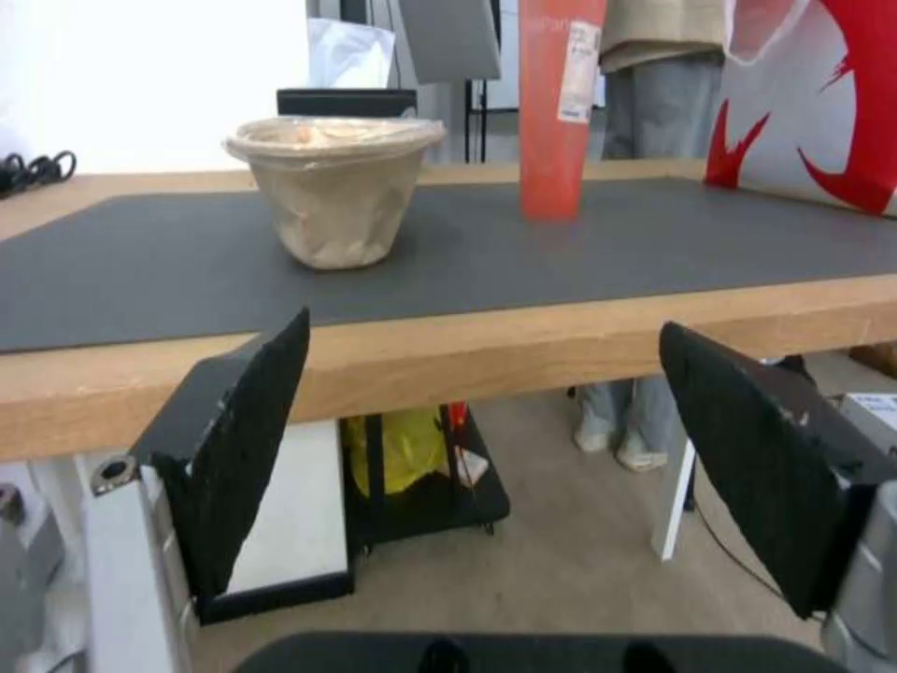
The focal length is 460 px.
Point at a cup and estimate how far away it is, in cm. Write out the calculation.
Pixel: (556, 112)
Edge pixels: (519, 110), (590, 110)
Span in pixels = 590 - 519 = 71 px
Real span: about 6.2 cm
Depth = focal length * real span / span in pixels = 460 * 6.2 / 71 = 40.2 cm
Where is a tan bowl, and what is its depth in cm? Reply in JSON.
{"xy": [336, 188], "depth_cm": 26.1}
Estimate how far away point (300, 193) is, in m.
0.262
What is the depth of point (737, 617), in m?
1.005
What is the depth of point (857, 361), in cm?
203.8
